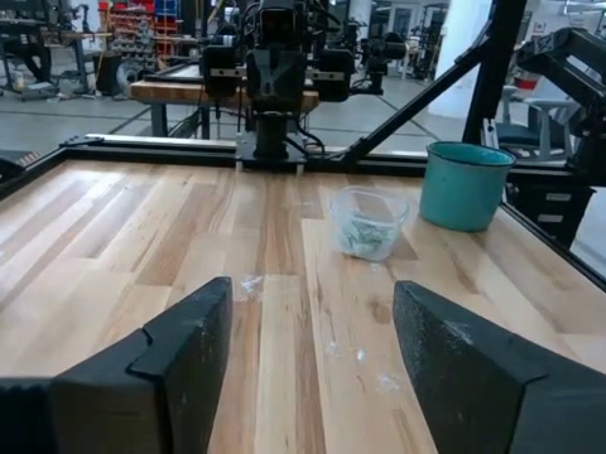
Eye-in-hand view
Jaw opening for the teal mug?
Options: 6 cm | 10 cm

10 cm

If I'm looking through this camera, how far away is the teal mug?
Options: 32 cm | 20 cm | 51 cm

51 cm

